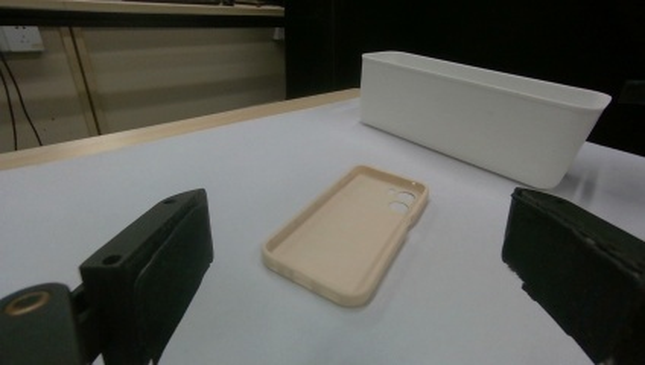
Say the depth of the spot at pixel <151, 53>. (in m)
1.338 meters
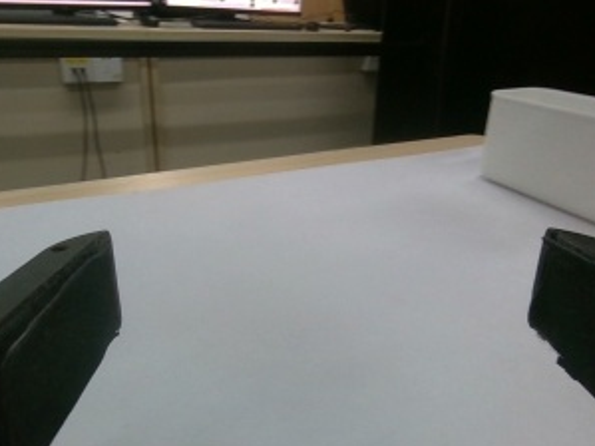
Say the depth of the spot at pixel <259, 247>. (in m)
0.332 meters
